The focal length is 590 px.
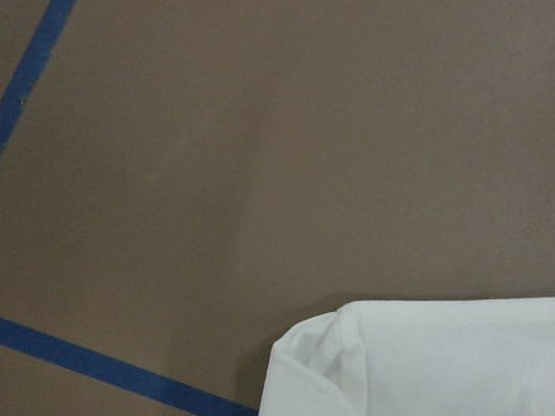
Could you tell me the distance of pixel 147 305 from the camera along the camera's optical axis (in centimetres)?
24.2

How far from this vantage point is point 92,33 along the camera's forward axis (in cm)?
26.5

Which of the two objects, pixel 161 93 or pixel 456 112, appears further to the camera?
pixel 456 112

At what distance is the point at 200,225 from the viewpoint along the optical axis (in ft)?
0.831

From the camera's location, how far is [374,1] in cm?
29.1

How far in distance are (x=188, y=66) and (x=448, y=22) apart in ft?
0.424

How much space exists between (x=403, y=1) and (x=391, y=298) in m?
0.144

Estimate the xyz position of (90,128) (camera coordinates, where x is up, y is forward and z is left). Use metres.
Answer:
(0.034, 0.255, 0.080)

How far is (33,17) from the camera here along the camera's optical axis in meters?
0.263

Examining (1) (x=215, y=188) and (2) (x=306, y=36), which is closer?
(1) (x=215, y=188)

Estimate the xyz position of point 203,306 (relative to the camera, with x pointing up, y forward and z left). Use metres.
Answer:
(-0.041, 0.246, 0.031)

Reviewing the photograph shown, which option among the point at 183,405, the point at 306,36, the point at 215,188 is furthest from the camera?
the point at 306,36

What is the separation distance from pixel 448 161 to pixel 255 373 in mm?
132

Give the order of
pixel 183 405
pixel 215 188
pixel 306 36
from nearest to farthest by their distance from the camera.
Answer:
pixel 183 405 < pixel 215 188 < pixel 306 36

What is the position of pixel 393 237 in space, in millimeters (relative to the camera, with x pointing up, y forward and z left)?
(-14, 266, -52)

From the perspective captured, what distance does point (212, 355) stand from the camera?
0.242m

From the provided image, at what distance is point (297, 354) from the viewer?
23.7 centimetres

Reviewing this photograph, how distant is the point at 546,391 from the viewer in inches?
10.07

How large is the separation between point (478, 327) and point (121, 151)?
173mm

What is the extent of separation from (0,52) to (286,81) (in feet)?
0.405

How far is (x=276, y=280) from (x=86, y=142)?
0.327ft

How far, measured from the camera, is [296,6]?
0.931 ft

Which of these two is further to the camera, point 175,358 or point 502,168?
point 502,168
